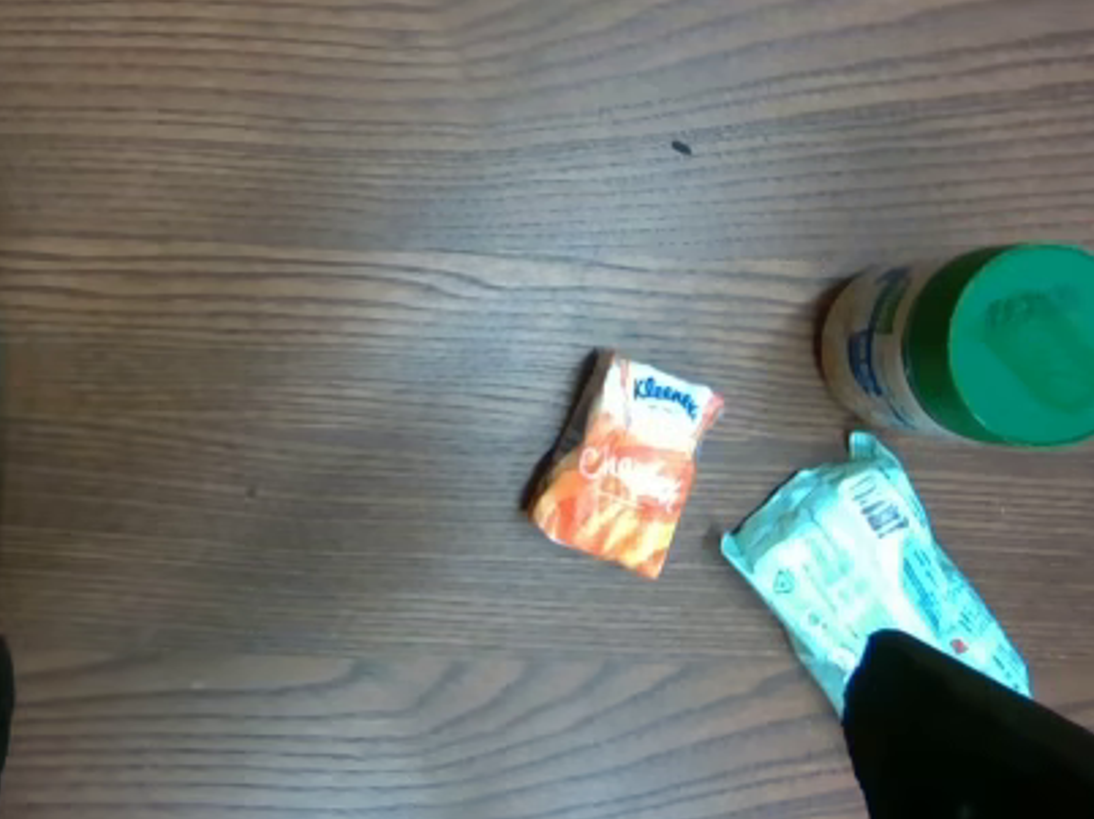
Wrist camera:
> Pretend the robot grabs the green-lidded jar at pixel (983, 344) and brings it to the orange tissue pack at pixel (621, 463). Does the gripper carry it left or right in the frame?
left
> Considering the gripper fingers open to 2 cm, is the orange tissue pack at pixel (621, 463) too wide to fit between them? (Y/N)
Y
